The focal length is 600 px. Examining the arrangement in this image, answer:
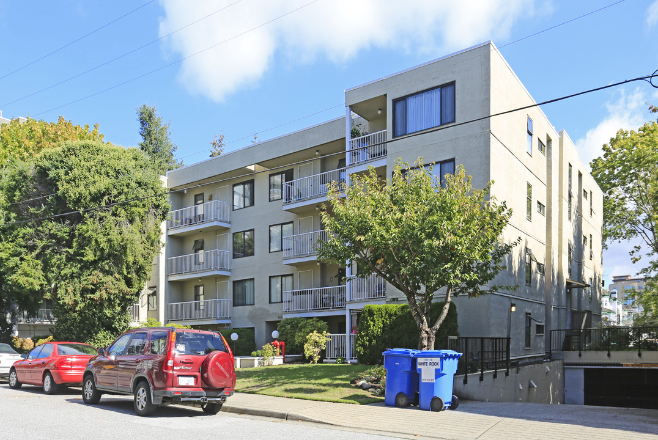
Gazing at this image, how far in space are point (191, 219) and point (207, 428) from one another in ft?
80.2

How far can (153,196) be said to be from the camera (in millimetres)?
24875

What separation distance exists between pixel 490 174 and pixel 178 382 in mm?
13270

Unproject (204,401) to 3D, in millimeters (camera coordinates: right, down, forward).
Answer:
(-2473, 3603, 11836)

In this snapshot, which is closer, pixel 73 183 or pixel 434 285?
pixel 434 285

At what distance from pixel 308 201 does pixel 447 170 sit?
25.6 feet

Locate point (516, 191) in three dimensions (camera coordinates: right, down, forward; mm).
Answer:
(7331, -1112, 23297)

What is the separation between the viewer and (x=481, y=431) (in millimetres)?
10148

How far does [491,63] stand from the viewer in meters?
21.0

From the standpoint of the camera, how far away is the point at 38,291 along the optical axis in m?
26.1

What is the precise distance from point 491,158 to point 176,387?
13700mm

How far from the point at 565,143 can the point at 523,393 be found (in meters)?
15.1

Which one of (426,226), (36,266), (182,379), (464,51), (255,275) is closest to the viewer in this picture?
(182,379)

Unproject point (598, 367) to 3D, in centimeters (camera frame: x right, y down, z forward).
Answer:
(1209, 663, 2673)

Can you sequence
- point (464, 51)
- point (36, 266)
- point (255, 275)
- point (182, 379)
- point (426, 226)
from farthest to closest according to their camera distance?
point (255, 275), point (36, 266), point (464, 51), point (426, 226), point (182, 379)

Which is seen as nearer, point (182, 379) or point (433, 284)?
point (182, 379)

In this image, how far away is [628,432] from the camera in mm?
9875

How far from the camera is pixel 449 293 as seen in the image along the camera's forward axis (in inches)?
618

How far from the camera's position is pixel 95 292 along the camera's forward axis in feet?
80.5

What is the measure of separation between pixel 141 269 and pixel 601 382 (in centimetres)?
2140

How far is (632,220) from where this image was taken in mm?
38656

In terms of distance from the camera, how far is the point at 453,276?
14.6m
